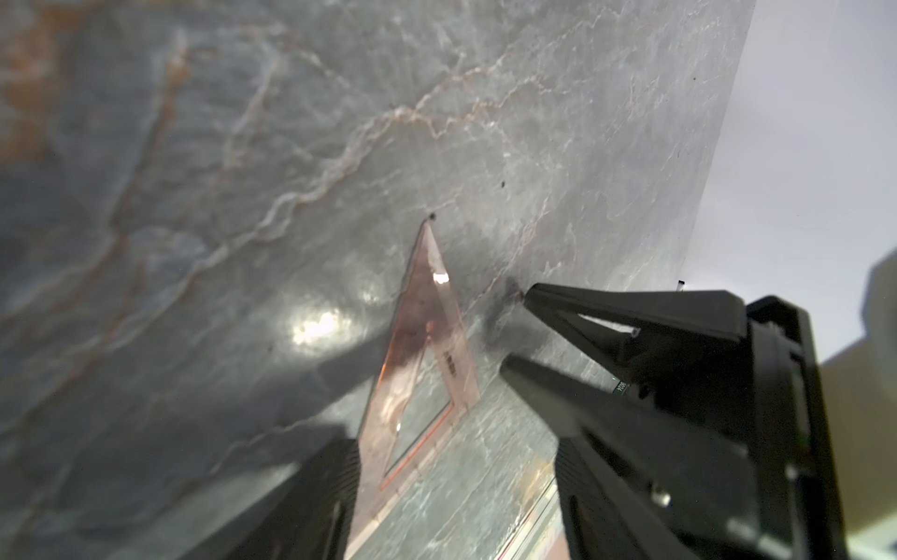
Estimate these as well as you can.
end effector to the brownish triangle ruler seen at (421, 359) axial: 0.9in
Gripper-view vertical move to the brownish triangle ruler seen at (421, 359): up
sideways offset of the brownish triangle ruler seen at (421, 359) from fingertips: 0.4in to the left
